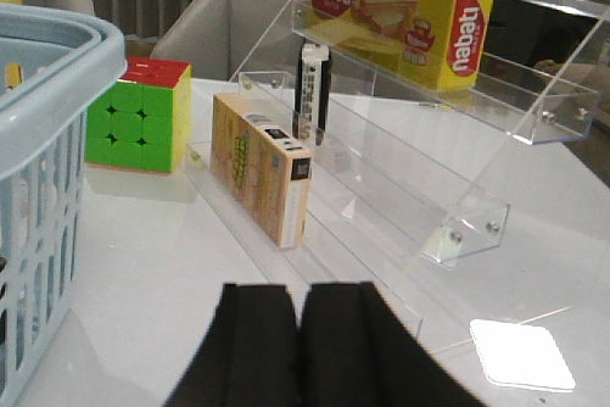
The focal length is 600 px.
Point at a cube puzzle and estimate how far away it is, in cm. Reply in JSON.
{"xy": [140, 112], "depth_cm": 57.2}
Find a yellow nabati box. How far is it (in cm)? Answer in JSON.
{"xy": [402, 4], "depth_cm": 45.3}
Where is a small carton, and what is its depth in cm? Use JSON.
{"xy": [258, 166], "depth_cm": 49.9}
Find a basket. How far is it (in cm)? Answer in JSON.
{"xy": [1, 132], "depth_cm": 20.4}
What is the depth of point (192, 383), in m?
0.083
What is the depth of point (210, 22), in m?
1.029
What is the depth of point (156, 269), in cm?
45.4
